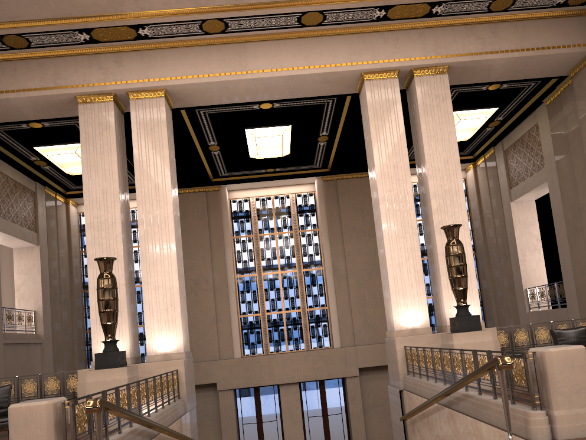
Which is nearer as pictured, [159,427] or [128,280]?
[159,427]

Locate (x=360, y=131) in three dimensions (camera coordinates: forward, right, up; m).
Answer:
(14.05, 1.79, 2.31)

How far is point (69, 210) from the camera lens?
1709 centimetres

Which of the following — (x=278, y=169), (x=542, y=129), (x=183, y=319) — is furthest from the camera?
(x=278, y=169)

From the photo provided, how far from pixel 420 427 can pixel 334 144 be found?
29.5 feet

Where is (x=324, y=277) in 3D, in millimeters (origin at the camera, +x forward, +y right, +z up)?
(17420, 1075, -1949)

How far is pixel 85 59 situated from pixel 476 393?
9456 mm

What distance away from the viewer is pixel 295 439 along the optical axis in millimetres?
15476

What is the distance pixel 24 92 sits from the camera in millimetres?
10592

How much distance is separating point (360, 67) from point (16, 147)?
865 centimetres

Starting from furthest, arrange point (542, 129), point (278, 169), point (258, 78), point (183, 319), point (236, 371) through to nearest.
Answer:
point (278, 169) → point (236, 371) → point (542, 129) → point (258, 78) → point (183, 319)

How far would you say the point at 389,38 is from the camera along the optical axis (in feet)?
36.2

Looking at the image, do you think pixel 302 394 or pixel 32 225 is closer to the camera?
pixel 32 225

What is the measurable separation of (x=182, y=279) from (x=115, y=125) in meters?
3.36

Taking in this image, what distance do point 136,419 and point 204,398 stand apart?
11288 mm

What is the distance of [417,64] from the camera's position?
10.9 metres

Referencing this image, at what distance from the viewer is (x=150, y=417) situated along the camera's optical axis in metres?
6.91

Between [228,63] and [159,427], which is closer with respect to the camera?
[159,427]

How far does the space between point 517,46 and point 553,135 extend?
299cm

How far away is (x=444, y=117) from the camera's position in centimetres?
1086

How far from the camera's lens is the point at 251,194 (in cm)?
1799

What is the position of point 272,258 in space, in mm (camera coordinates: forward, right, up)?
(17548, -678, -1300)

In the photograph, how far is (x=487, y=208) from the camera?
668 inches
